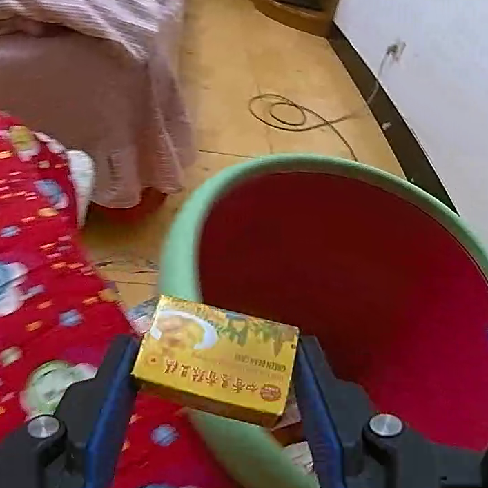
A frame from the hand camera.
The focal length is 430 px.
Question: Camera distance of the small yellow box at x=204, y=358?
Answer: 10.8 cm

